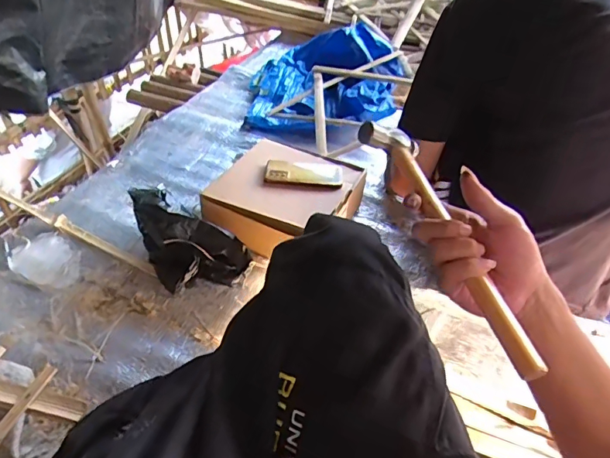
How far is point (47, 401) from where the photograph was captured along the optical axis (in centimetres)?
55.6

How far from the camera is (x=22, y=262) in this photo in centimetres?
86.0

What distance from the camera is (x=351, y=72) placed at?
134.5 centimetres

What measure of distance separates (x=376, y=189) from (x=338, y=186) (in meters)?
0.180

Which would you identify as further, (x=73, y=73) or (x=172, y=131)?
(x=73, y=73)

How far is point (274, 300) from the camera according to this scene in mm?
505

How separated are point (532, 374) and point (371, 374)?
15.1 cm

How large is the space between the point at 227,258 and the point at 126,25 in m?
1.097

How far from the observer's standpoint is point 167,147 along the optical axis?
3.829ft

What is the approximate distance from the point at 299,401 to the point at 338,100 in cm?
101.7

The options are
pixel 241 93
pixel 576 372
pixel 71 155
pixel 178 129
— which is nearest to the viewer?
pixel 576 372

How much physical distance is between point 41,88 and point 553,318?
141.3cm

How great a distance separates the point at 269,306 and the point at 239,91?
107.3 cm

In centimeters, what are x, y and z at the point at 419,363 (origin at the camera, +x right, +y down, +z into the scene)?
(11.5, 13.4, 46.2)

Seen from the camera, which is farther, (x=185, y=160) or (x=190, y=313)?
(x=185, y=160)

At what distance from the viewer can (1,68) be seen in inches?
47.41

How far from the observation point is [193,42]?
7.443ft

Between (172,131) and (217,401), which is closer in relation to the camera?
(217,401)

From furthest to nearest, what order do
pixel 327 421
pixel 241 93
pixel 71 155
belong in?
pixel 71 155 → pixel 241 93 → pixel 327 421

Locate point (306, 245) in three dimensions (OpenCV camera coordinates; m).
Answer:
(0.002, 0.019, 0.524)

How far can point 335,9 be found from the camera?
1.693m

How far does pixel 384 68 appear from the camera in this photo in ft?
4.515

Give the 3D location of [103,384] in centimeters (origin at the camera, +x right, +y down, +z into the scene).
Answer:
(-29.8, 23.0, 68.3)
